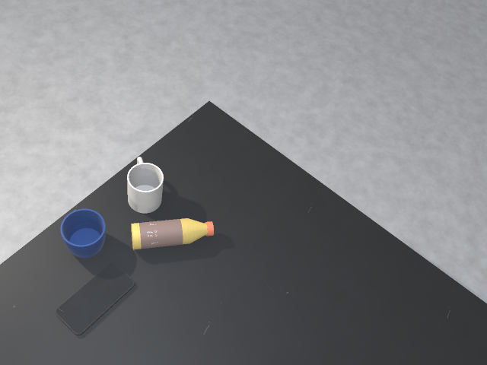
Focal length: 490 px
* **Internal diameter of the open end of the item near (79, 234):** 76 millimeters
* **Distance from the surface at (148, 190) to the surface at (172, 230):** 143 millimeters
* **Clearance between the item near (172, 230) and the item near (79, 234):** 51 millimeters
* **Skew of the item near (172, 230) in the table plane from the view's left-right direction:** 12°
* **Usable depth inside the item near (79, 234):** 64 millimeters
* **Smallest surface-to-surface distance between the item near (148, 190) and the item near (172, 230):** 40 millimeters
